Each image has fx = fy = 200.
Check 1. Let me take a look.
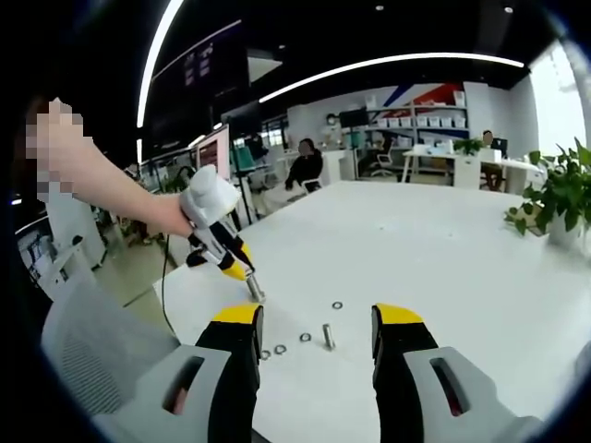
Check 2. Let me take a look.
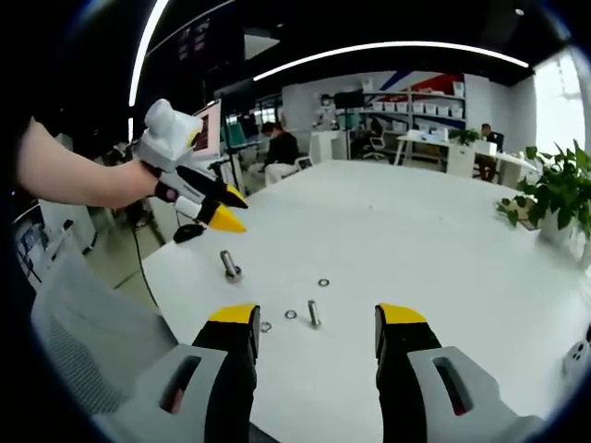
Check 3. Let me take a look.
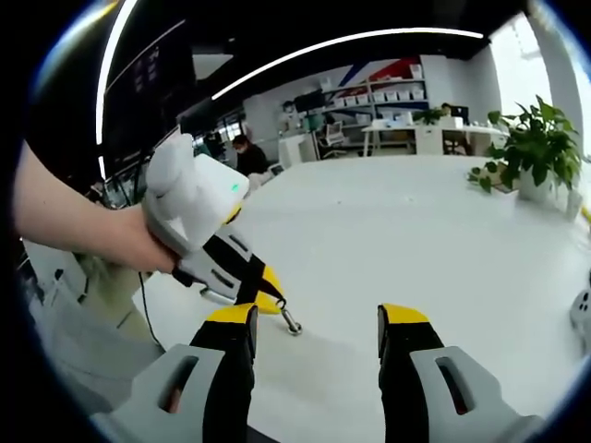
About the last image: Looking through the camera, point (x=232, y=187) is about one hundred thirty-six millimetres away.
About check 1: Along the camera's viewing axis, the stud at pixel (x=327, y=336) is two hundred forty millimetres out.
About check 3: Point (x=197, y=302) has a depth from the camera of three hundred fifty-four millimetres.
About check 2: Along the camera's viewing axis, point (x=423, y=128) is three thousand six hundred seventy-two millimetres out.
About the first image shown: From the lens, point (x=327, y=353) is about two hundred forty-five millimetres away.
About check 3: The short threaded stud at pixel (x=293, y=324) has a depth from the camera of two hundred fifty-five millimetres.
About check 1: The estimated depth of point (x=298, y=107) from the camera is five thousand seventy-four millimetres.
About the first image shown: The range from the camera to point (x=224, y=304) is three hundred seventy-seven millimetres.
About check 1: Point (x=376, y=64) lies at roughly three thousand six hundred thirty-four millimetres from the camera.
